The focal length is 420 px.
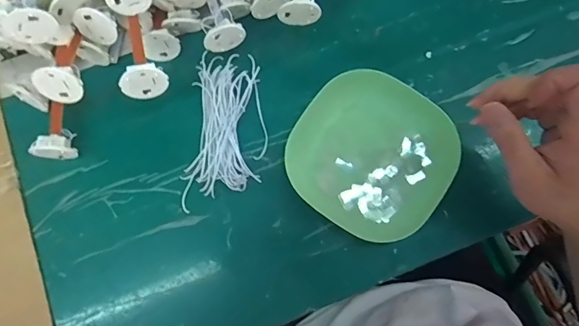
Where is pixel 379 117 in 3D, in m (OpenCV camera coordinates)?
(0.085, -0.043, 0.403)

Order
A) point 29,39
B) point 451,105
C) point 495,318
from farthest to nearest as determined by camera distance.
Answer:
1. point 495,318
2. point 451,105
3. point 29,39

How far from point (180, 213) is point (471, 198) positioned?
0.912ft

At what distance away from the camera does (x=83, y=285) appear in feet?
1.265

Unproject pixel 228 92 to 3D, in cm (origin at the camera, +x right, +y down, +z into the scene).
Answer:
(-5.9, -6.9, 41.4)

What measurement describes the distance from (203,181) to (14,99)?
0.208 meters

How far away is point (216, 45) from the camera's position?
0.400m

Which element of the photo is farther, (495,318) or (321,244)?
(495,318)

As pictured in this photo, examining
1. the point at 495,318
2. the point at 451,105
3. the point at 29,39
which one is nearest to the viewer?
the point at 29,39

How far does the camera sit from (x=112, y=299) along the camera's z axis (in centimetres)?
38.5

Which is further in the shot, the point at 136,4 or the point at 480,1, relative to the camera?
the point at 480,1

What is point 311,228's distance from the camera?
397mm

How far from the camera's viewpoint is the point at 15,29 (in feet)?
1.131

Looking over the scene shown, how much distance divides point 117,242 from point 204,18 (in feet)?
0.738

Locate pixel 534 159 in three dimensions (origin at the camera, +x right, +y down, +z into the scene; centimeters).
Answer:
(16.8, -0.2, 29.2)

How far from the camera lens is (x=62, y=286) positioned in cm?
38.4

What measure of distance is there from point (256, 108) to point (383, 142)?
0.417ft

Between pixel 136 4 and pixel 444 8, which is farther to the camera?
pixel 444 8

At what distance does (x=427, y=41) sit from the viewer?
17.26 inches

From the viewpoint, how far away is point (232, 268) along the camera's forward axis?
38.9 cm

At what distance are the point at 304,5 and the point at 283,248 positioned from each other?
0.221m

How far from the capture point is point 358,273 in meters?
0.391

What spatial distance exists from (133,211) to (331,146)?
19.7 cm
